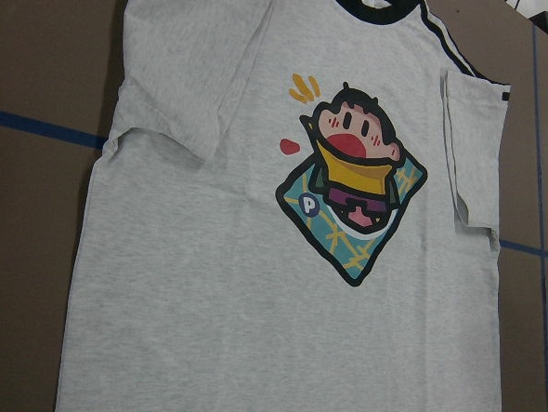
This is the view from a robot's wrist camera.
Operator: What's the as-the-crow-flies distance from the spot at pixel (297, 350) to the spot at pixel (450, 129), in inches? Answer in JSON.
Robot: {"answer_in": 14.1}
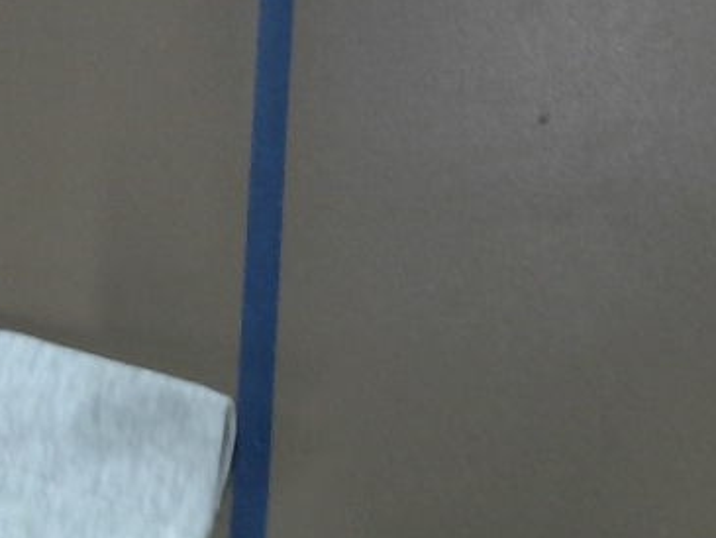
Operator: What's the as-the-crow-flies distance from the spot at pixel (622, 377) to the spot at pixel (395, 432), in inches? Answer in JSON.
Robot: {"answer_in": 2.4}
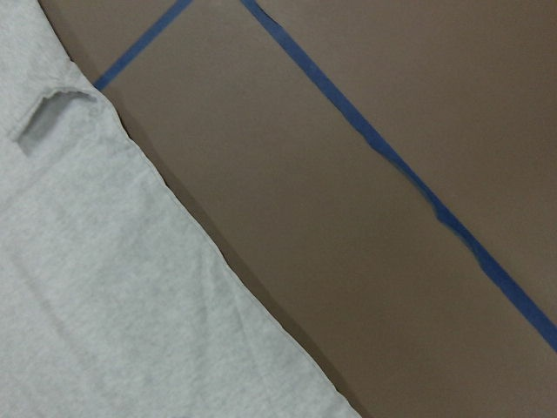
Operator: What's the as-the-crow-flies distance from the spot at pixel (116, 394) to the spot at pixel (507, 371), in inches? Answer in JSON.
Robot: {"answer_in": 10.8}
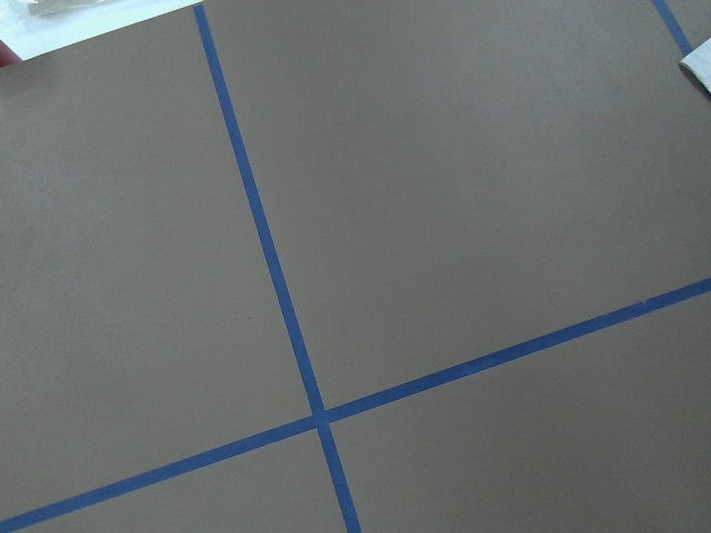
Operator: What's the as-the-crow-flies distance from the spot at pixel (684, 401) to the spot at pixel (124, 30), in inches? Answer in JSON.
Robot: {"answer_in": 22.9}
